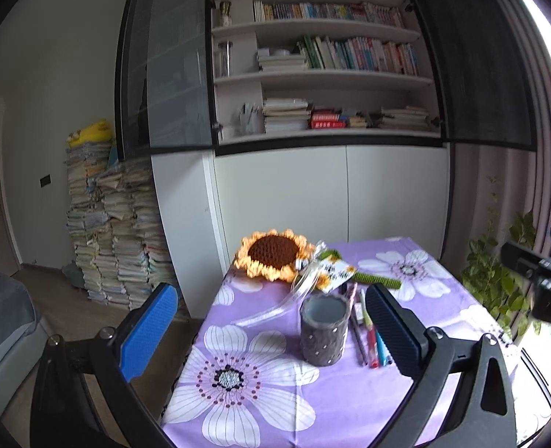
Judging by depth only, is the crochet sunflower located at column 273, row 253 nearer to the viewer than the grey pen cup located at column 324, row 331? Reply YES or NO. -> NO
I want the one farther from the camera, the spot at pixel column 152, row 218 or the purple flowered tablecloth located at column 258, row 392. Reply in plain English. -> That would be the spot at pixel column 152, row 218.
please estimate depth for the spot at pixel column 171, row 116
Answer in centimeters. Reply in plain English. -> About 52.2 centimeters from the camera.
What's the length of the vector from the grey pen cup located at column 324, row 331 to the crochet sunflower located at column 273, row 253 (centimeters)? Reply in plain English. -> Approximately 30.0 centimeters.
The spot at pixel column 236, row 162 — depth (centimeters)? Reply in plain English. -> Roughly 84.0 centimeters.
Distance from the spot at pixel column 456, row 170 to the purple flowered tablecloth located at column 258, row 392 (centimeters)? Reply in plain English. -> I'd say 115.0 centimeters.
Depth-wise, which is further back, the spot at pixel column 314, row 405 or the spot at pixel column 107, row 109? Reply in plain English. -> The spot at pixel column 107, row 109, it's more distant.
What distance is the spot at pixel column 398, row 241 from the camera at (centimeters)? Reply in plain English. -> Roughly 66.2 centimeters from the viewpoint.
